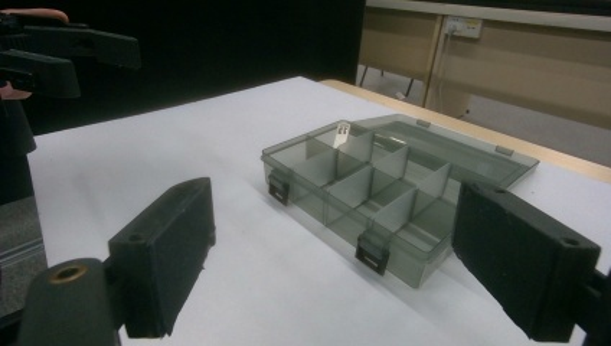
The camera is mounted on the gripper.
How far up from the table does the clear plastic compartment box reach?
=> 44 millimeters
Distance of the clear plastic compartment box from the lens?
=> 295 millimeters
